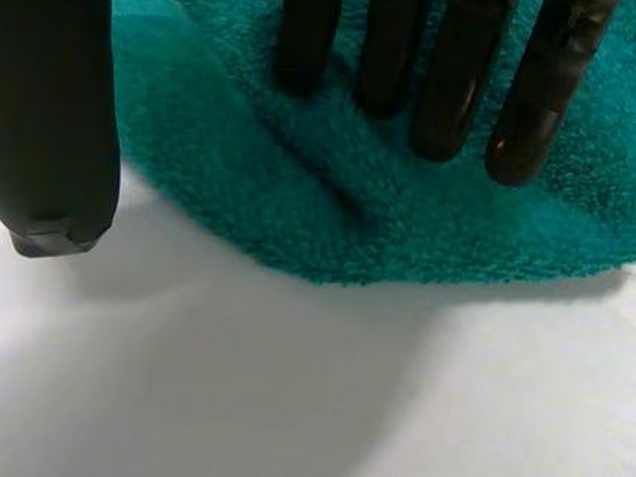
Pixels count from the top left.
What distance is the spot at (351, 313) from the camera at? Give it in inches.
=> The depth is 5.7 inches.
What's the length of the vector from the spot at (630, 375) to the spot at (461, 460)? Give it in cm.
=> Roughly 7.1 centimetres.
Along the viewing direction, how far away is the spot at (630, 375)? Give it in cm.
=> Around 16.6 centimetres.
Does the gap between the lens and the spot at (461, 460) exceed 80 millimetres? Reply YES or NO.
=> YES
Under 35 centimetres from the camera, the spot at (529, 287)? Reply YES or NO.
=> YES
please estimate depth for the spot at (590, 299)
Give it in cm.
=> Roughly 18.3 centimetres from the viewpoint.
